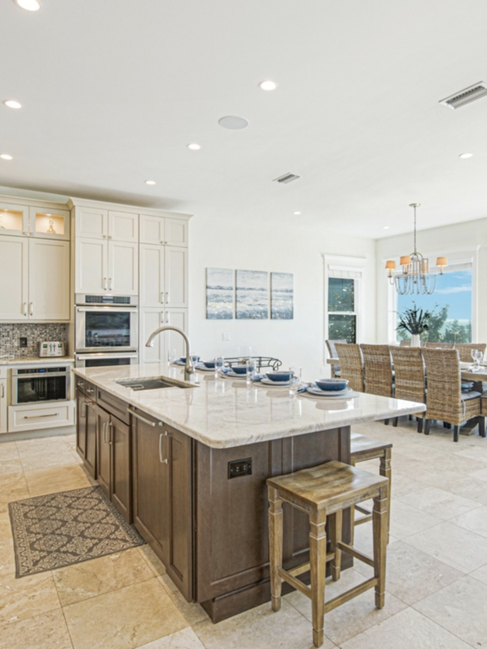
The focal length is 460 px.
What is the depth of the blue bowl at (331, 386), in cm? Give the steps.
Edges: (315, 385), (348, 384)
Actual span ≈ 17.3 cm
Apparent span = sqrt((348 - 315)^2 + (385 - 384)^2) = 33 px
Depth = focal length * actual span / apparent span = 460 * 17.3 / 33 = 241.2 cm
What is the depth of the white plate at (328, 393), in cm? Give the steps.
Edges: (305, 390), (357, 393)
Actual span ≈ 26.8 cm
Apparent span = sqrt((357 - 305)^2 + (393 - 390)^2) = 52 px
Depth = focal length * actual span / apparent span = 460 * 26.8 / 52 = 237.1 cm
